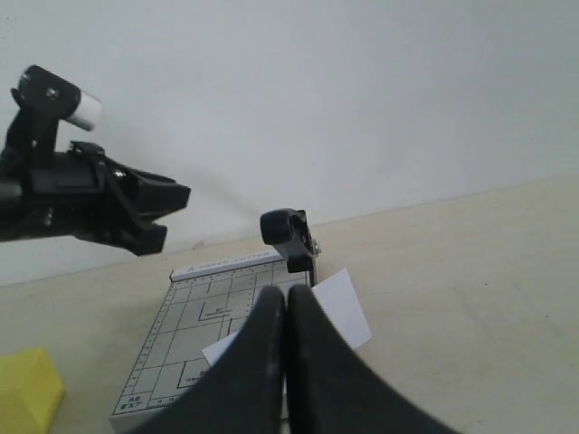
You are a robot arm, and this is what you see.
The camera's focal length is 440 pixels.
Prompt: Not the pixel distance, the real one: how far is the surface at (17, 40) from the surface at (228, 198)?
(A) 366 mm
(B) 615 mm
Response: (A) 366 mm

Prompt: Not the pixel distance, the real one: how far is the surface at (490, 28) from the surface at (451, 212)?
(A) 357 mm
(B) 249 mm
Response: (B) 249 mm

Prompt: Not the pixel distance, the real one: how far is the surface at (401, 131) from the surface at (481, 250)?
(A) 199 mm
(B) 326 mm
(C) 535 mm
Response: (A) 199 mm

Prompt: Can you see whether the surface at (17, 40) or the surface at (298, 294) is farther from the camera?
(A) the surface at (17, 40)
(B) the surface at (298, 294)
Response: (A) the surface at (17, 40)

